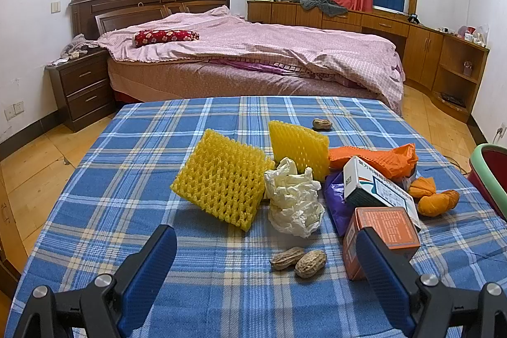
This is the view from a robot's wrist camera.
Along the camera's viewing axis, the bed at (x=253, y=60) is 1068 millimetres out.
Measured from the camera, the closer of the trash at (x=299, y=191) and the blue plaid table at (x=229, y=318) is the blue plaid table.
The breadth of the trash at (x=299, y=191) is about 43 millimetres.
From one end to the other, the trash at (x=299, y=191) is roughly 72 millimetres.
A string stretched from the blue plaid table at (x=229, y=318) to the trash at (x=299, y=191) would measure 121 millimetres.
